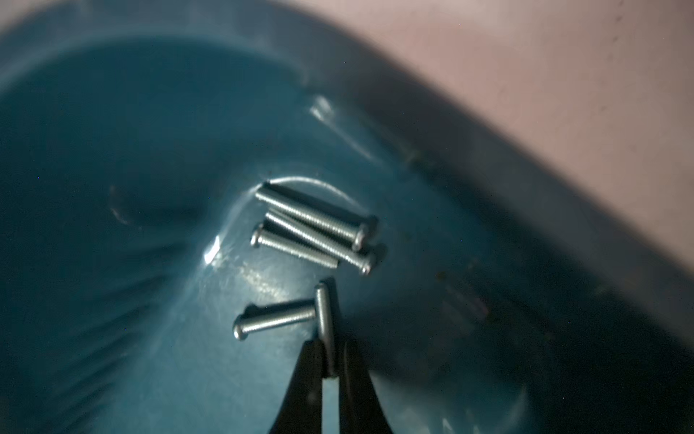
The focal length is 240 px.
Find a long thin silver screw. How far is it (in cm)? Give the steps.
Position in the image: (355, 234)
Edge pixels: (272, 190), (364, 239)
Size in the image = sqrt((364 - 272)**2 + (239 - 190)**2) = 104 px
Actual size ~ 3.7 cm
Distance = focal length * actual size / size in the image = 240 * 3.7 / 104 = 8.5 cm
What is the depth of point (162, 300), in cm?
10.0
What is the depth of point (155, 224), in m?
0.079
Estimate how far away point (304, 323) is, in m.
0.094
